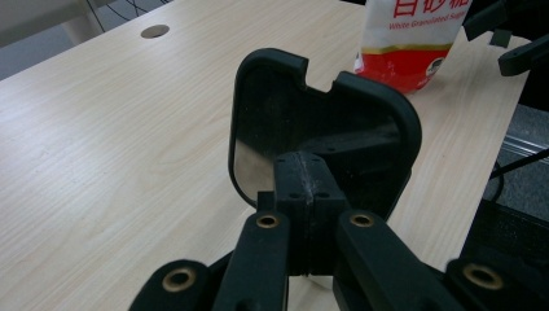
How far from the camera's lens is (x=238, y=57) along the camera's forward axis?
40.5cm

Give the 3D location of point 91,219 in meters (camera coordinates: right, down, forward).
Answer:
(-0.161, 0.056, 0.245)

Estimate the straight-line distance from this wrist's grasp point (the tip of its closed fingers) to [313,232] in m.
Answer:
0.04

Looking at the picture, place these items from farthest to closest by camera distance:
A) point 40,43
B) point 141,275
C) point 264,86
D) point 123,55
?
point 40,43, point 123,55, point 141,275, point 264,86

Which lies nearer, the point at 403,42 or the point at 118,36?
the point at 403,42

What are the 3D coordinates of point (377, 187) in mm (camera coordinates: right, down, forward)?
(43, 13, 118)

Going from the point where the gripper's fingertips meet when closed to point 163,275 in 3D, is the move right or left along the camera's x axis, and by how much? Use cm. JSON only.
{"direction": "left", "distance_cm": 3.2}

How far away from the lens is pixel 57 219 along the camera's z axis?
248 millimetres

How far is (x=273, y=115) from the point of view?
0.14 m

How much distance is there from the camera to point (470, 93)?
0.32 metres

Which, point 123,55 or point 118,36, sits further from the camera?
point 118,36

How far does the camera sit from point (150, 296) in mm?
53

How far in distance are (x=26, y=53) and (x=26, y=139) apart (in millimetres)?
1446

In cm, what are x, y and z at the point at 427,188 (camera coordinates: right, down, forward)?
(13.4, 2.9, 24.4)

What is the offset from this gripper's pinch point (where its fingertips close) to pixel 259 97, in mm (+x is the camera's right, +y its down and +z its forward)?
(-17, -35, 19)

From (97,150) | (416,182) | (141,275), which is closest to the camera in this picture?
(141,275)

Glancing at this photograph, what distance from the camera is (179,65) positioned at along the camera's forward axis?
40.2 centimetres

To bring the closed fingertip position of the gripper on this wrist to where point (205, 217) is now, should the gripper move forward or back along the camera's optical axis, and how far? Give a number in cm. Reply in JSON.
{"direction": "forward", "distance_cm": 12.6}

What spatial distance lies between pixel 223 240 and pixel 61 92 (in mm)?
329

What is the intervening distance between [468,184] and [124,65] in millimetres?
455

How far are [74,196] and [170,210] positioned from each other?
0.325 feet

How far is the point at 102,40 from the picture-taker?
1.544 feet

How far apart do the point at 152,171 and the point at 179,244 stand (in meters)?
0.09

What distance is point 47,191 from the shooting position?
26.9 centimetres

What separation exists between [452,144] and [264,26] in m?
0.34

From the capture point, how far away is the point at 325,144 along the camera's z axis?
12.4cm

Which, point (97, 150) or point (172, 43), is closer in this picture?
point (97, 150)
